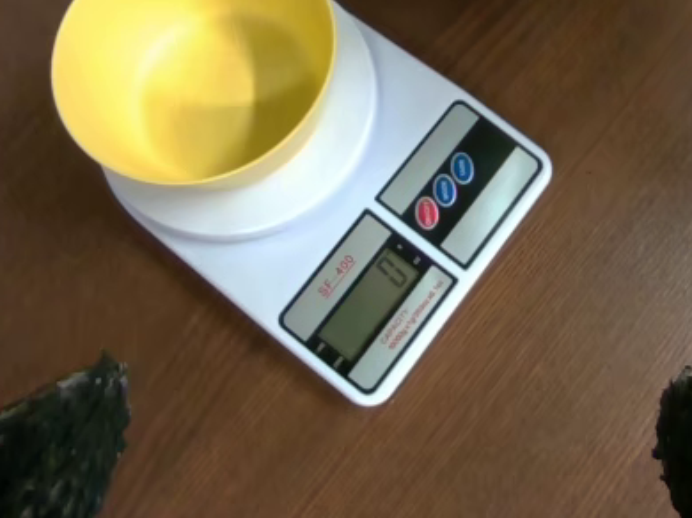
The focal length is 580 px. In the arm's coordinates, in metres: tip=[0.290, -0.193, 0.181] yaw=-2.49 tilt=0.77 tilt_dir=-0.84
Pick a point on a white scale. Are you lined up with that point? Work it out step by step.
White scale: at (348, 249)
Going straight down, the gripper lands at: (428, 391)
Offset right in the picture ≈ -0.037 m
Offset up in the picture ≈ 0.065 m
Picture right, in the arm's axes = (cos(yaw), sin(yaw)) = (cos(-2.49), sin(-2.49)) = (-0.795, -0.606)
Picture up, in the arm's axes = (-sin(yaw), cos(yaw)) = (0.606, -0.795)
Move = offset right × picture right + offset up × picture up = -0.037 × (-0.795, -0.606) + 0.065 × (0.606, -0.795) = (0.069, -0.029) m
Target = tip + move = (0.290, -0.193) + (0.069, -0.029) = (0.359, -0.222) m
Distance to move = √(0.069² + (-0.029)²) = 0.075 m
Lined up (within 0.02 m)? 0.075 ≥ 0.02, so no
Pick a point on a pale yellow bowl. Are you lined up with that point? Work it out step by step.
Pale yellow bowl: at (194, 59)
Going straight down, the gripper lands at: (428, 391)
Offset right in the picture ≈ -0.114 m
Offset up in the picture ≈ 0.155 m
Picture right, in the arm's axes = (cos(yaw), sin(yaw)) = (cos(-2.49), sin(-2.49)) = (-0.795, -0.606)
Picture up, in the arm's axes = (-sin(yaw), cos(yaw)) = (0.606, -0.795)
Move = offset right × picture right + offset up × picture up = -0.114 × (-0.795, -0.606) + 0.155 × (0.606, -0.795) = (0.185, -0.054) m
Target = tip + move = (0.290, -0.193) + (0.185, -0.054) = (0.475, -0.247) m
Distance to move = √(0.185² + (-0.054)²) = 0.193 m
Lined up (within 0.02 m)? 0.193 ≥ 0.02, so no
